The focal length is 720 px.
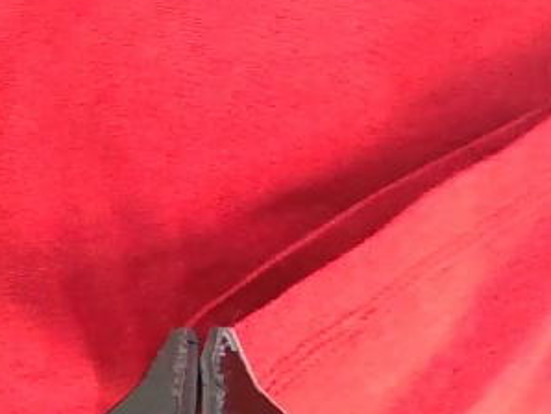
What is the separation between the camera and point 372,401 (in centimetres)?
19.3

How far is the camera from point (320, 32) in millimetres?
198

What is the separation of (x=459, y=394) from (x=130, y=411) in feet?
0.456

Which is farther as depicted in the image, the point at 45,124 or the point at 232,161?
the point at 232,161

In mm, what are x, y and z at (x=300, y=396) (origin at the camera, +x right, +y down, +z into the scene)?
(6, 47, 177)

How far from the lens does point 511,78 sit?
0.765 feet

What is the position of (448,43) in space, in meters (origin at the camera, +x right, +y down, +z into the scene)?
(0.050, -0.047, 0.219)

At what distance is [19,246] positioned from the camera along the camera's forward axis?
16.5cm

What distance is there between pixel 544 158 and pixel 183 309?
0.102 m

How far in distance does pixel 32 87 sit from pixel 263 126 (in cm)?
6.1

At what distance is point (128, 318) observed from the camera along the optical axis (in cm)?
18.1

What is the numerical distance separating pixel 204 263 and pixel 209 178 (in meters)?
0.022

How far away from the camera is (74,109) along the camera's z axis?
16.8cm

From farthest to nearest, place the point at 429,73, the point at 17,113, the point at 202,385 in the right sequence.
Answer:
1. the point at 429,73
2. the point at 17,113
3. the point at 202,385

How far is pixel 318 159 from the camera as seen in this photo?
0.665 feet

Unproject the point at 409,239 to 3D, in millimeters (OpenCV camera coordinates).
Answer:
(32, 8, 181)

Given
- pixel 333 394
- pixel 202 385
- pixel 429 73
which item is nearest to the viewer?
pixel 202 385

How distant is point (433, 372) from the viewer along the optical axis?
0.203 m

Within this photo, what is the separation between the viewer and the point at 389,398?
0.197 metres

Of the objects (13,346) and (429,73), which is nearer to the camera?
(13,346)

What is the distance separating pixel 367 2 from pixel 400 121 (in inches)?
1.36

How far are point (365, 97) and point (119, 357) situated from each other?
3.87 inches

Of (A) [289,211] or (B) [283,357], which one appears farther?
(A) [289,211]
